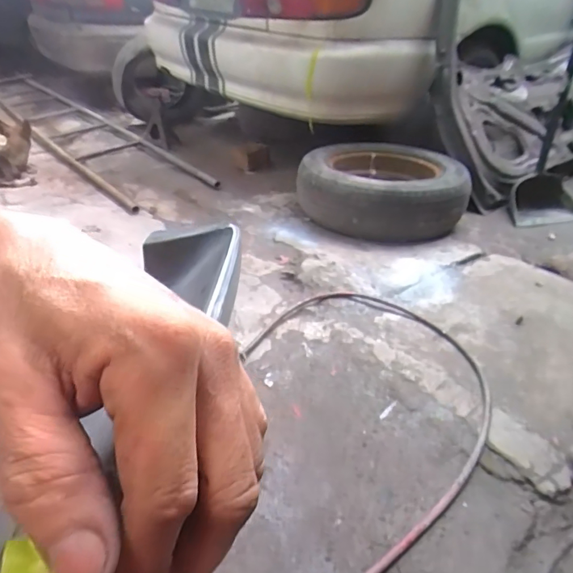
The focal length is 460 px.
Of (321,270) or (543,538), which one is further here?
(321,270)

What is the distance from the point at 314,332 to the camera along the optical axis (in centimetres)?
105.5

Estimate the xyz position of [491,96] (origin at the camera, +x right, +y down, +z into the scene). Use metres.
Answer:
(0.808, -0.748, 1.796)

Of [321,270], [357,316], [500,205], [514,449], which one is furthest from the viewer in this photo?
[500,205]

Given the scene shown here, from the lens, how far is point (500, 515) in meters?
0.735

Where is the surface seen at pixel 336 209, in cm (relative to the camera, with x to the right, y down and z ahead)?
(16.0, -24.7, 145.6)

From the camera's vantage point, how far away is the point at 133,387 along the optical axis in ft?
0.433

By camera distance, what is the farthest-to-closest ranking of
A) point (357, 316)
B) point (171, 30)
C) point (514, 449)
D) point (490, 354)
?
point (171, 30) > point (357, 316) > point (490, 354) > point (514, 449)

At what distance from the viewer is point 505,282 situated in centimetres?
122.4

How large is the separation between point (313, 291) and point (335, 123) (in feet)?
2.697

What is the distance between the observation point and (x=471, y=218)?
5.412 feet

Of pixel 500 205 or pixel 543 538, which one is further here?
pixel 500 205

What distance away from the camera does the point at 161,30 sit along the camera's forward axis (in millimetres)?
2124

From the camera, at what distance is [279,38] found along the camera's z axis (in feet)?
5.469

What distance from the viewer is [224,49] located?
179.9 centimetres

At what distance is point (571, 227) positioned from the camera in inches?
64.52

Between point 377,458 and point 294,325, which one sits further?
point 294,325

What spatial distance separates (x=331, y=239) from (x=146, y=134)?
1480 millimetres

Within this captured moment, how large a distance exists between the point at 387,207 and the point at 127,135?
5.416 feet

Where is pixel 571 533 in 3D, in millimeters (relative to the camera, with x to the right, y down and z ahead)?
(447, 386, 714)

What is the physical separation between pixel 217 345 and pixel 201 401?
0.020 metres

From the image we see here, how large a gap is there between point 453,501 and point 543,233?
1209mm

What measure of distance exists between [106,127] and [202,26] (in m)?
0.871
